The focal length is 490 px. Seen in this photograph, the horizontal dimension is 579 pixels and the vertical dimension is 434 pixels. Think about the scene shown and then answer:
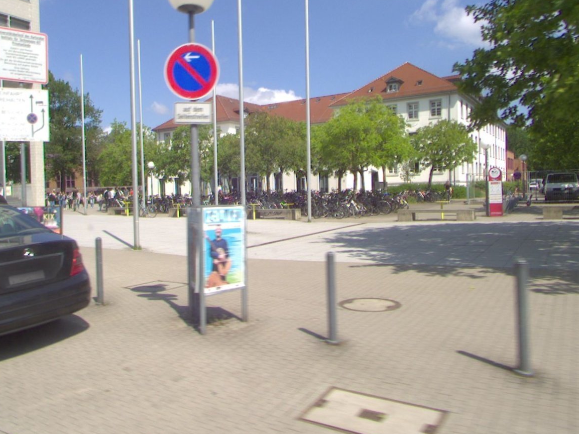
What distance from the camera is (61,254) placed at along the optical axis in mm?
4658

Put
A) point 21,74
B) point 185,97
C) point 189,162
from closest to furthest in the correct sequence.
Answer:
point 185,97, point 21,74, point 189,162

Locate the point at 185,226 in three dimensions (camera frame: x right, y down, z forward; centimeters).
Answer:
(-451, 39, 2088)

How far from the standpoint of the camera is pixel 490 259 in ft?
33.0

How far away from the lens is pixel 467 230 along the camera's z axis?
1600cm

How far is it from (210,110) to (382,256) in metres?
6.60

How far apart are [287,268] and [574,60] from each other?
18.8ft

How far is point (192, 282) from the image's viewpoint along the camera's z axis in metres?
8.24

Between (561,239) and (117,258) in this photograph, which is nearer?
(117,258)

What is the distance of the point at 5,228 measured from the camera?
7739 millimetres

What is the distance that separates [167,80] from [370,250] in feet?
26.1

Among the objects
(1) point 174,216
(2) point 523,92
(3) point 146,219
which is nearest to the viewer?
(2) point 523,92

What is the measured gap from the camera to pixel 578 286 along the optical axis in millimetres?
7095

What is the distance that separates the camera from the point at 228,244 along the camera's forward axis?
16.9 ft

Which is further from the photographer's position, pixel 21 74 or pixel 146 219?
pixel 146 219

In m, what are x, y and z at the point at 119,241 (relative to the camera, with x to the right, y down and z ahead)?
(-5.46, 0.76, 15.29)

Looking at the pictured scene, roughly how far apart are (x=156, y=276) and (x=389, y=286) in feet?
13.6

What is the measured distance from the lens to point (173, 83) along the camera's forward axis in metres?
5.19

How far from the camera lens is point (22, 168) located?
7009 centimetres

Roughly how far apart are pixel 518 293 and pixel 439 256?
3819 millimetres

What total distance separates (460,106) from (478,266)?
2012 inches

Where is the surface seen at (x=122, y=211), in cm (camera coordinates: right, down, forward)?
(-1099, -35, 3116)
